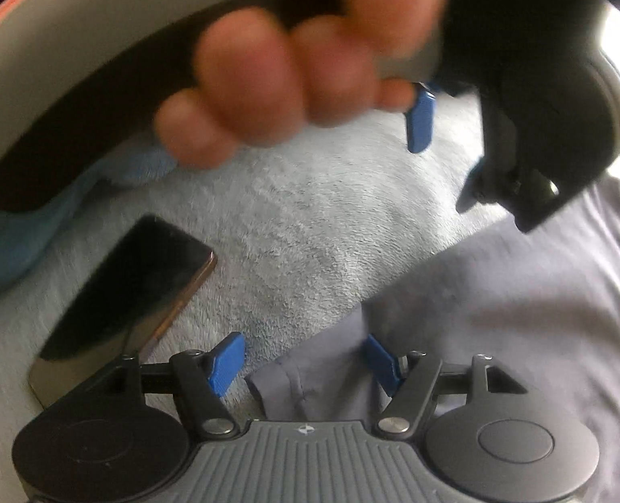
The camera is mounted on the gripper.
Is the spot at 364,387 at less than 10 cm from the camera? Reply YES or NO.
NO
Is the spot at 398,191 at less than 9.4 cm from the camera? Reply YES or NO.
NO
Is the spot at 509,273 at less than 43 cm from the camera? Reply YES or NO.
YES
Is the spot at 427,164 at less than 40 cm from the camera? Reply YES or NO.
YES
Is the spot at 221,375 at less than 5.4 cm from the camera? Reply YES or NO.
NO
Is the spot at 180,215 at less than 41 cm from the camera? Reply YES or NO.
YES
